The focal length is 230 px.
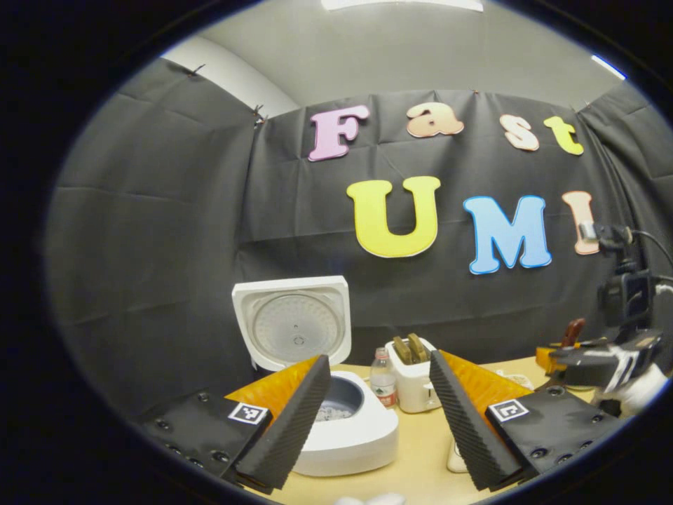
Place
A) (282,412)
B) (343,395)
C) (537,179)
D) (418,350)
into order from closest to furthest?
(282,412) → (343,395) → (418,350) → (537,179)

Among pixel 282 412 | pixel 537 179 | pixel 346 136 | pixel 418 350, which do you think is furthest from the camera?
pixel 346 136

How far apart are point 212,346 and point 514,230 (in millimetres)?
1273

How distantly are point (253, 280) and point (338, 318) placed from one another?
1.899ft

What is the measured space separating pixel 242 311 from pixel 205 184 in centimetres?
69.2

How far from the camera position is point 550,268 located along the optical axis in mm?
559

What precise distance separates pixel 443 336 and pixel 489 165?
31.35 inches

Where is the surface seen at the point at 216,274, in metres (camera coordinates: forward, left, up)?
(0.829, 0.499, -0.099)

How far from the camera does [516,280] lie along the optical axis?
616 mm

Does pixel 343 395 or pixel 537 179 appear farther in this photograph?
pixel 537 179

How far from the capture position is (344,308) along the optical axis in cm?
49.7

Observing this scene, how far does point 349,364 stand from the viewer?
0.812 meters

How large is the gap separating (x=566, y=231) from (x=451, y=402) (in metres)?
0.987

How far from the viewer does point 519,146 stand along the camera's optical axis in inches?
24.88

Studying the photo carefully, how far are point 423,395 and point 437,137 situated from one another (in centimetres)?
105.7

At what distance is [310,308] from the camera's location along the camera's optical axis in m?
0.486

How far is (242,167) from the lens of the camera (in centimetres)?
99.1

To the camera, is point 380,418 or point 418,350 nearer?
point 380,418

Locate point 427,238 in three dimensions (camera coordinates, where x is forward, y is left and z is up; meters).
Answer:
(0.752, -0.326, 0.057)

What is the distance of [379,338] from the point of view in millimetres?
777

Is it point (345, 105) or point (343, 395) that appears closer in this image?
point (343, 395)

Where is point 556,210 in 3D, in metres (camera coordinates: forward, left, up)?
(0.559, -0.870, 0.207)

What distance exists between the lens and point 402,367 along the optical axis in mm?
464
